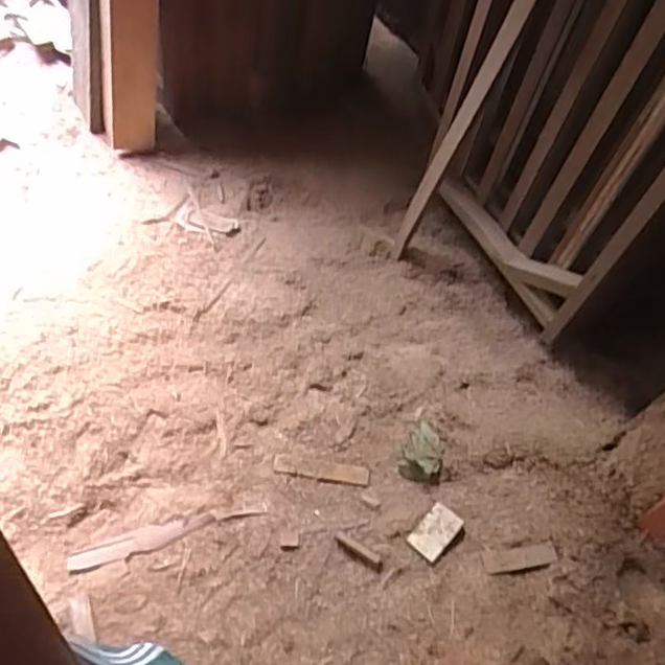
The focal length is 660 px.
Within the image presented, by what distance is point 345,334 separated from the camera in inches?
55.40

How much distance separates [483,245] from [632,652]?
0.774m

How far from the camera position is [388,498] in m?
1.221

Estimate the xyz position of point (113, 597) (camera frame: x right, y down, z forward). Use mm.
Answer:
(-386, 468, 1156)

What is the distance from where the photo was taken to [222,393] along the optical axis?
1346 mm

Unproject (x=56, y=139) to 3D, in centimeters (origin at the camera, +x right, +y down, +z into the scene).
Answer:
(-65.3, -45.7, 155.4)

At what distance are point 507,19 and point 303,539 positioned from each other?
2.999 feet

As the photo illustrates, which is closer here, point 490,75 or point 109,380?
point 490,75

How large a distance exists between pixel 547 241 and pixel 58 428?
1.015 metres

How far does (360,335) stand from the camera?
1.404 metres

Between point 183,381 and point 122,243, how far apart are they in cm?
37.8

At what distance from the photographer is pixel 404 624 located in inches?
43.58

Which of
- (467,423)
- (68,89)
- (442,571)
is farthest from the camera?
(68,89)

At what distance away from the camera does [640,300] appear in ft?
3.771

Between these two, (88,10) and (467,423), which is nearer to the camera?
(467,423)

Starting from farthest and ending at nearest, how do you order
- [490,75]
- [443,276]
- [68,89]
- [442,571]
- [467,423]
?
[68,89]
[443,276]
[467,423]
[442,571]
[490,75]

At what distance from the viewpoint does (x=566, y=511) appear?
112.2 cm

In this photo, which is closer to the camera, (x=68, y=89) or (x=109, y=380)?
(x=109, y=380)

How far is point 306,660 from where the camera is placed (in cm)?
109.7

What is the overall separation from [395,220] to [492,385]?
1.384ft

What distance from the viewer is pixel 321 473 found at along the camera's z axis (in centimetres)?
125.9

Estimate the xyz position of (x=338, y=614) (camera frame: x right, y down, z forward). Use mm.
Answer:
(10, 484, 1125)

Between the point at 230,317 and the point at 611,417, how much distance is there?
0.781 metres
